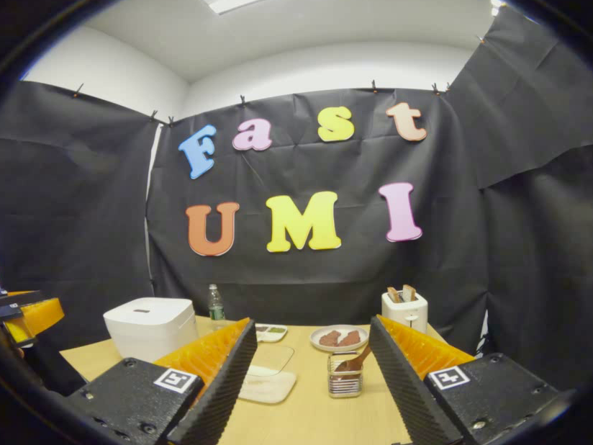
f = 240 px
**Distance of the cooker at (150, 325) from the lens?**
approximately 0.465 m

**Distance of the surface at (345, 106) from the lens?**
approximately 1.139 m

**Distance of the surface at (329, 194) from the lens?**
approximately 1.080 m

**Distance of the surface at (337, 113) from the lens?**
approximately 1.136 m

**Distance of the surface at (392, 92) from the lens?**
approximately 1.094 m

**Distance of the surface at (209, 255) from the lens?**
approximately 1.105 m

